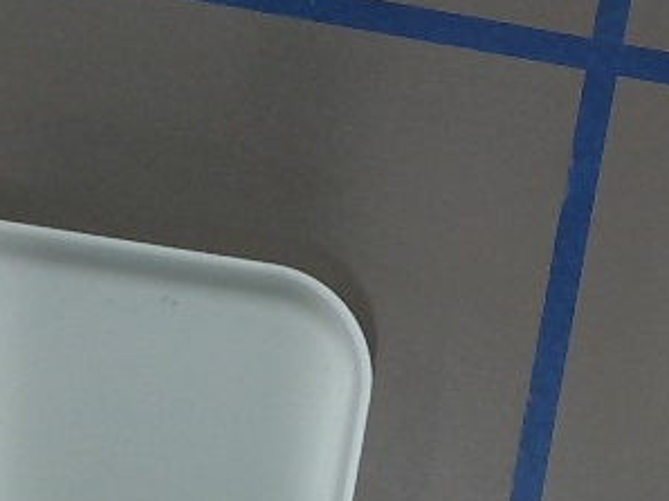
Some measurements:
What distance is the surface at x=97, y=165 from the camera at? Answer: 33.0 cm
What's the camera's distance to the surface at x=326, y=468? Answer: 33.1 cm
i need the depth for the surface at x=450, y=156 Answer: 32.2 cm
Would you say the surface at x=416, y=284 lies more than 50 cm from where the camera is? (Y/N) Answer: N
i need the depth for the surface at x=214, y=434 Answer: 33.2 cm
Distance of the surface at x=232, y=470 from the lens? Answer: 33.3 cm
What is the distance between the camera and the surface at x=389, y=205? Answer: 32.5 cm
